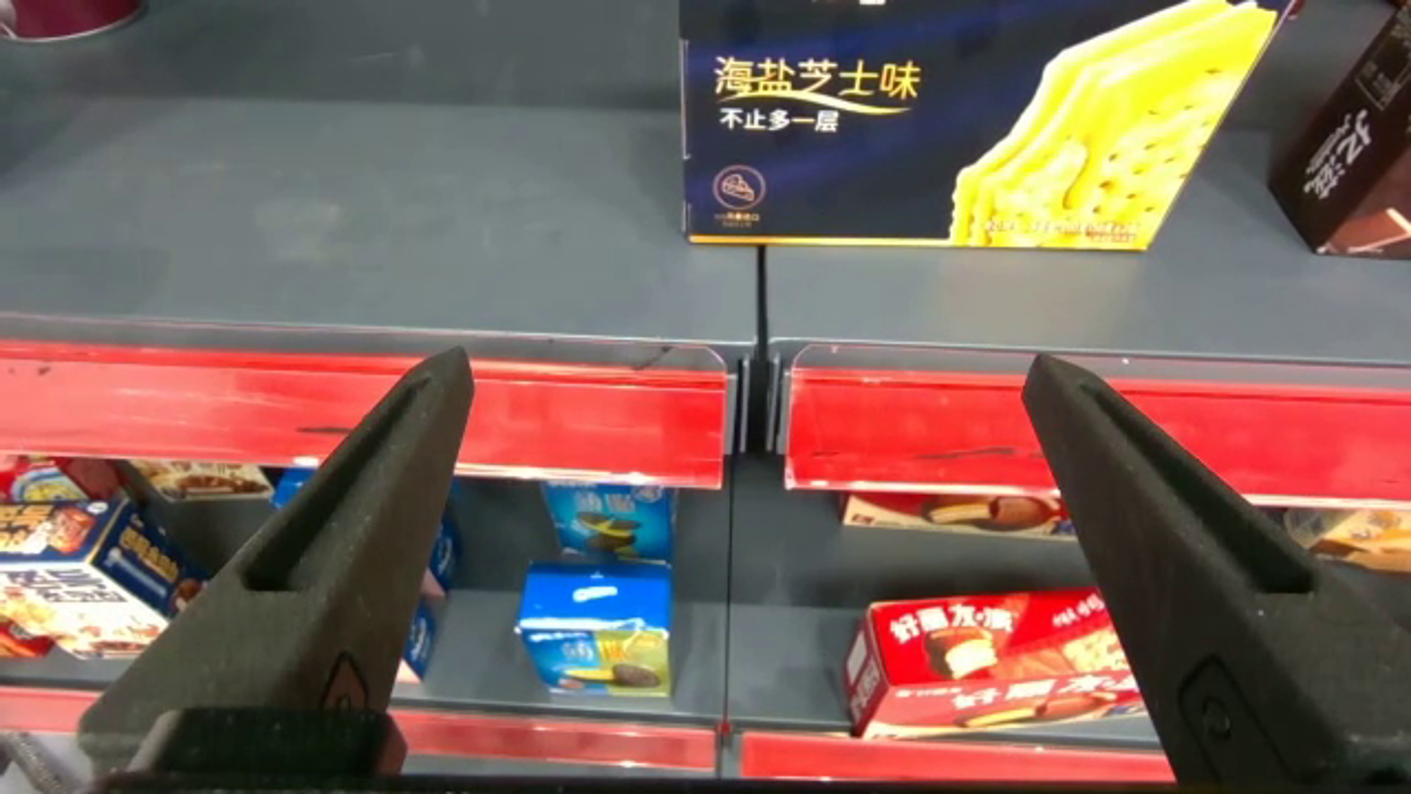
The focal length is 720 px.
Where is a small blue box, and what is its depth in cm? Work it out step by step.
Location: (596, 629)
Edges: (516, 628), (669, 628)
Size in the image = 669 - 516 = 153 px
True size: about 9.7 cm
Distance from the camera = focal length * true size / size in the image = 720 * 9.7 / 153 = 45.6 cm
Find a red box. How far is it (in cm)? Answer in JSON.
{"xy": [993, 662], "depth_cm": 46.3}
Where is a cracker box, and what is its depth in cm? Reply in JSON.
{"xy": [971, 122], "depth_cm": 22.1}
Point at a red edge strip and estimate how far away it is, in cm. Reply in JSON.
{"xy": [530, 420], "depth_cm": 24.0}
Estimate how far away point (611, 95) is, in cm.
32.2
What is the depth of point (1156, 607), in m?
0.089
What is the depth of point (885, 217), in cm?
24.9
